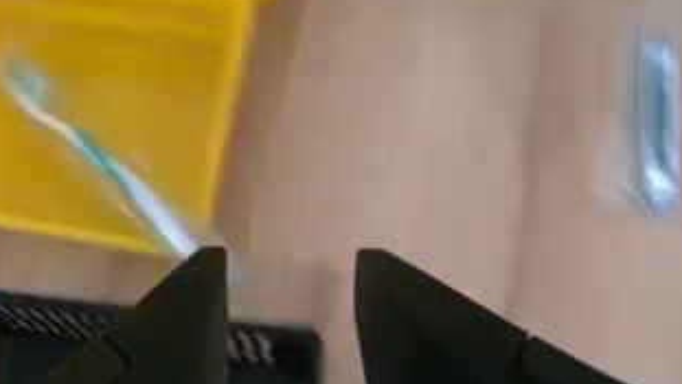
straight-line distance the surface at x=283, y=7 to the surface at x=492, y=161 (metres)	0.12
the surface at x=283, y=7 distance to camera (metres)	0.35
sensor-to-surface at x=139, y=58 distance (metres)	0.33
